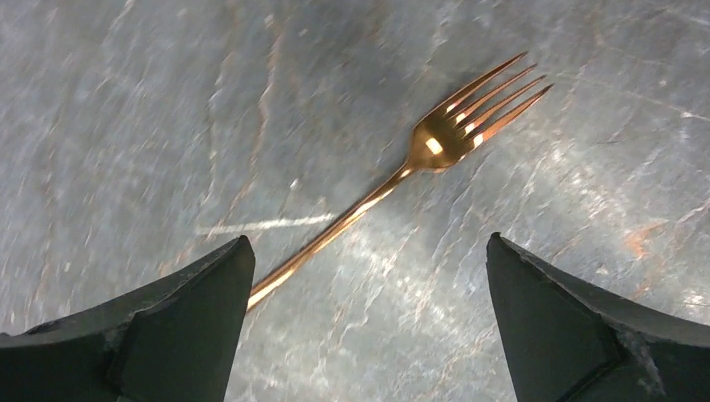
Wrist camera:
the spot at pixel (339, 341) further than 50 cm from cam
nope

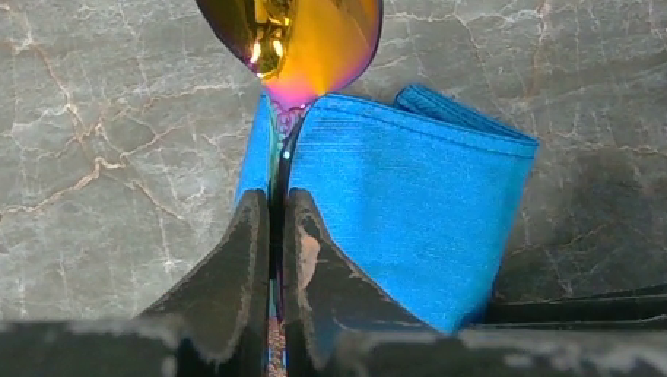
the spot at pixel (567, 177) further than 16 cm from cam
yep

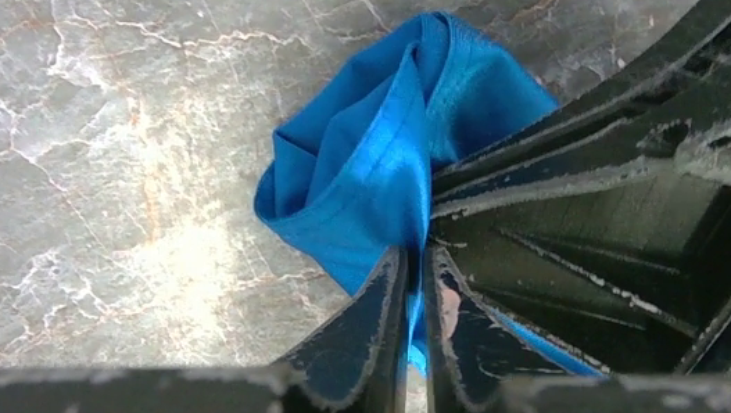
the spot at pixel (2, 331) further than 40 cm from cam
nope

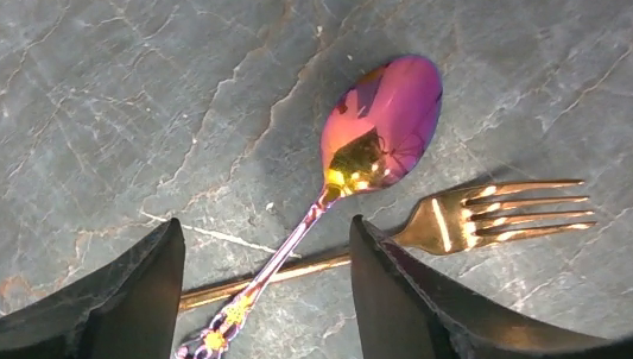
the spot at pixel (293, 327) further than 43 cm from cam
nope

